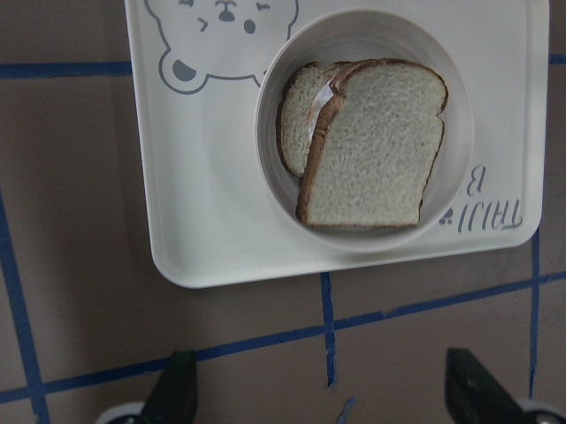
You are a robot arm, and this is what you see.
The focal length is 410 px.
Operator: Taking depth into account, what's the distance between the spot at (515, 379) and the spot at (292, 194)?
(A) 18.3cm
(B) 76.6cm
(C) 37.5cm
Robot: C
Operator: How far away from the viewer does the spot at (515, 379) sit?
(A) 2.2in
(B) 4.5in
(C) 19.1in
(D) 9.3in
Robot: C
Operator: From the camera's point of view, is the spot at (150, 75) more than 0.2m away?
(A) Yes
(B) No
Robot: A
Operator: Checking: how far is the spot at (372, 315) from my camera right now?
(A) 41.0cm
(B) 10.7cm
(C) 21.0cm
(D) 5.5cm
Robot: A
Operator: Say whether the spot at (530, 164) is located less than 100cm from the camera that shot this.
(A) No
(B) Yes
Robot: B
